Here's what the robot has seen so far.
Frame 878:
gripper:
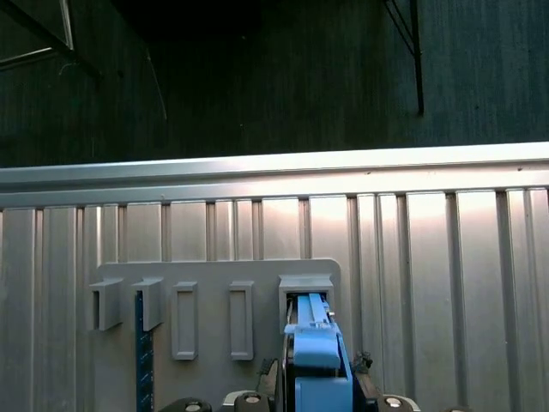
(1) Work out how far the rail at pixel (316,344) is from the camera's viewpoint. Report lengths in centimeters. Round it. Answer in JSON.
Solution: {"result_cm": 14}
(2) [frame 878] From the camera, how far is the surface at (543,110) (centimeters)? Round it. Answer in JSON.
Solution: {"result_cm": 102}
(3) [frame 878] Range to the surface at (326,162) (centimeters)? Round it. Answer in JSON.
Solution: {"result_cm": 28}
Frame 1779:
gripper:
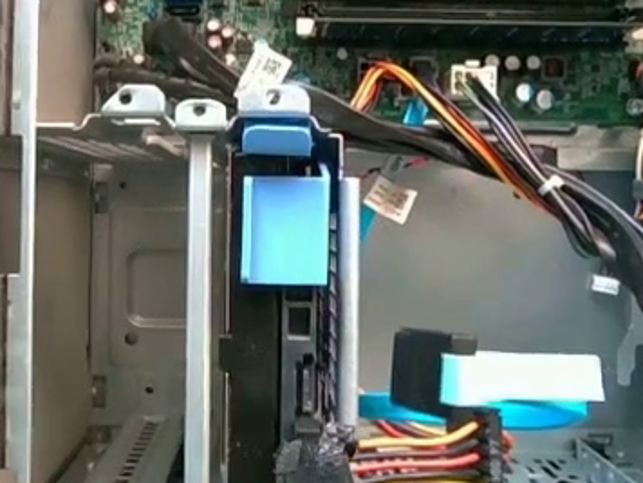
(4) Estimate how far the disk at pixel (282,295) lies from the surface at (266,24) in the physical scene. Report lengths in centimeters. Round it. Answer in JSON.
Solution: {"result_cm": 17}
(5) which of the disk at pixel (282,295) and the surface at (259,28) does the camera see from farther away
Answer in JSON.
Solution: {"result": "surface at (259,28)"}
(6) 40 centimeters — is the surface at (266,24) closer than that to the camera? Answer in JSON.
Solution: {"result": true}
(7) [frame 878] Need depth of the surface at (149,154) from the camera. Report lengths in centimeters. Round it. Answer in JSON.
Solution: {"result_cm": 111}
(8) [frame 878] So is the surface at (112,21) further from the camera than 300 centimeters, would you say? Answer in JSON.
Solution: {"result": false}
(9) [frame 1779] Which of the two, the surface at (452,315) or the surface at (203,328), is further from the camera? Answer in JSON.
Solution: {"result": "surface at (452,315)"}
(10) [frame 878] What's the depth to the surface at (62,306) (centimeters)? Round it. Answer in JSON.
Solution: {"result_cm": 29}
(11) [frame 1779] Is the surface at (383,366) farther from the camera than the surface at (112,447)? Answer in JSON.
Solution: {"result": true}
